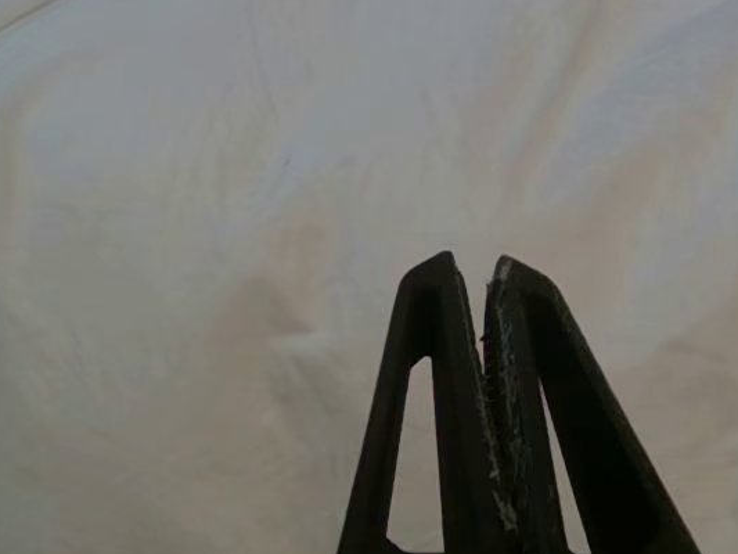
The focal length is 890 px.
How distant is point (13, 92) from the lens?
0.347 meters

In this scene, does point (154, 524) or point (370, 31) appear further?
point (370, 31)

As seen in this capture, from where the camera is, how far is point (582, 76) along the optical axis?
348mm

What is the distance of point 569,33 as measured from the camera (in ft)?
1.197

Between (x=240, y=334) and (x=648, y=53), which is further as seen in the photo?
(x=648, y=53)

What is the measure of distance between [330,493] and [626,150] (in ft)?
0.530

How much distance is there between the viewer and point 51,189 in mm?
326

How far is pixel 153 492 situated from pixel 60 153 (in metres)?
0.127

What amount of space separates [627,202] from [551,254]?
0.035 metres

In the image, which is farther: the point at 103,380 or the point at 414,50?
the point at 414,50

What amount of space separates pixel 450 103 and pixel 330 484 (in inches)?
5.84

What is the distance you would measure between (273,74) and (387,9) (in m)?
0.060

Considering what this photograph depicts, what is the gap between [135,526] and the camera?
0.985 ft

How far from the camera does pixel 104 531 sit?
303 millimetres

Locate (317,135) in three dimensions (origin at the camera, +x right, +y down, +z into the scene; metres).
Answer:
(-0.019, -0.051, 0.331)

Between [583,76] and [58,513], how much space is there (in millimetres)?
250

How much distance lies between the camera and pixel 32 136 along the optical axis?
336 mm

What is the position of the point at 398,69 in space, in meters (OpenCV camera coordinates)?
(0.011, -0.080, 0.351)

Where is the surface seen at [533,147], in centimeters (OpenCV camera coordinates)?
(6.0, -4.7, 32.6)

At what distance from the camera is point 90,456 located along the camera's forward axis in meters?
0.305

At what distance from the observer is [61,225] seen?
1.052ft
